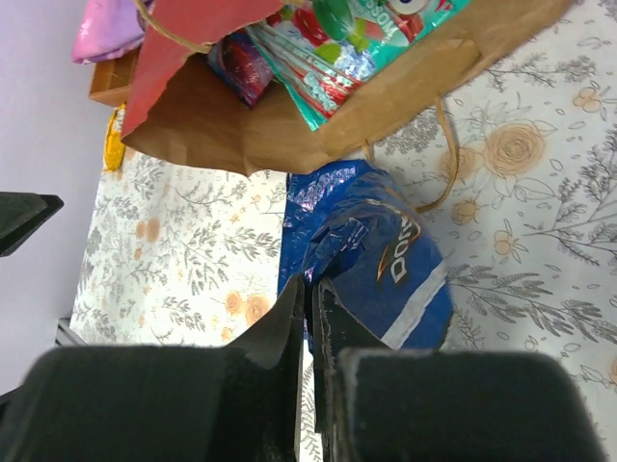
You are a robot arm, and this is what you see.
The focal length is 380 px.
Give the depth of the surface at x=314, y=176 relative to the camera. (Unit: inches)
14.0 in
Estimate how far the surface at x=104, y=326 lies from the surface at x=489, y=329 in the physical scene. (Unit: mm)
613 mm
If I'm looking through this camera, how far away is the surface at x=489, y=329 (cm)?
26.5 cm
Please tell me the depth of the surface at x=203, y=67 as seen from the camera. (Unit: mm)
406 mm
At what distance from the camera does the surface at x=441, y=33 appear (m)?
0.313 m
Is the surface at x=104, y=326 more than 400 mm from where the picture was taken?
Yes
